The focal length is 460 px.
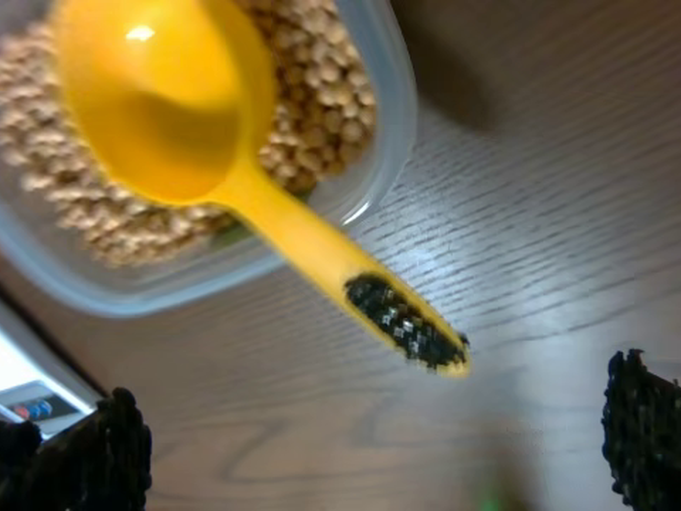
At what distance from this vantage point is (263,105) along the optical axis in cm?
14.5

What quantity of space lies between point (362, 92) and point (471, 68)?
0.061 meters

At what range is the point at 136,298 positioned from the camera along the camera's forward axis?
180mm

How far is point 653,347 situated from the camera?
0.718 ft

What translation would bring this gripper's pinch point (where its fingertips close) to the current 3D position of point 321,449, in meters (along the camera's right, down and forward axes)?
(-0.016, 0.102, 0.230)

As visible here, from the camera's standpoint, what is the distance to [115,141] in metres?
0.152

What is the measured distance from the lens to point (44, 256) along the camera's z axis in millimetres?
181

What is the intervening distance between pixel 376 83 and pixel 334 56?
1.09 inches

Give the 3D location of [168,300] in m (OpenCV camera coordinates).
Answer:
(-0.065, 0.017, 0.177)

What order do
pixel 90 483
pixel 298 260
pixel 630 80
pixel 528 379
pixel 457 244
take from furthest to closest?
pixel 528 379
pixel 457 244
pixel 630 80
pixel 298 260
pixel 90 483

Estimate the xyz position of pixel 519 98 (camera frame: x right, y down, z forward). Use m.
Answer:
(0.069, -0.060, 0.174)

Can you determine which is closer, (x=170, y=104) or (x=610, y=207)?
(x=170, y=104)

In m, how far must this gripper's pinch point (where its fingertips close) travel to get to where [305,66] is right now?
0.106

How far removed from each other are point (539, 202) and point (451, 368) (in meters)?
0.091

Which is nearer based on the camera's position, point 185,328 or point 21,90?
point 21,90

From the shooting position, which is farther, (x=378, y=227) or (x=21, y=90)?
(x=378, y=227)

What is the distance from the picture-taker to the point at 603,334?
0.727ft

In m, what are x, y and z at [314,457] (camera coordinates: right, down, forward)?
(-0.018, 0.146, 0.333)

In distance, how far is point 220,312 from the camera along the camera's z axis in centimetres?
27.5

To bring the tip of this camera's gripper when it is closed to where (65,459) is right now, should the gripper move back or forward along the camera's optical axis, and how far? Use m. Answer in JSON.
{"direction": "back", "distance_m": 0.020}

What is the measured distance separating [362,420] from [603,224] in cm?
18.8

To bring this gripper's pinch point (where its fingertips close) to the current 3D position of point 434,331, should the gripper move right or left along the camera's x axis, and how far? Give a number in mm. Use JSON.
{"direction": "right", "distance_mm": 26}

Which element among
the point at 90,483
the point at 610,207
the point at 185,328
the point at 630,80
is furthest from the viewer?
the point at 185,328

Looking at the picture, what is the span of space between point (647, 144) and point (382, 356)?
16.6 centimetres

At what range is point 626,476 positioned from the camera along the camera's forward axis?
78 millimetres

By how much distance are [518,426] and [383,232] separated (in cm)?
15.0

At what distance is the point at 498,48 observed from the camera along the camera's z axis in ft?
0.547
